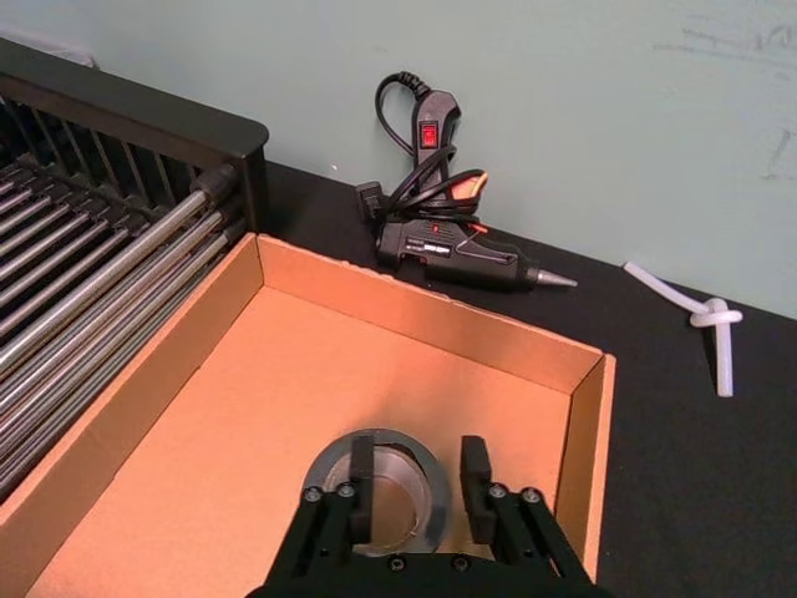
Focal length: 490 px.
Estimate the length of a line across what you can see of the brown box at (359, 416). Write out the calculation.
Actual span ≈ 21.9 cm
Opposite edges: (82, 416), (609, 416)
Span in pixels = 609 - 82 = 527 px
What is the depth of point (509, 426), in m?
0.25
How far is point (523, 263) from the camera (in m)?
0.30
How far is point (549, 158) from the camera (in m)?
0.30
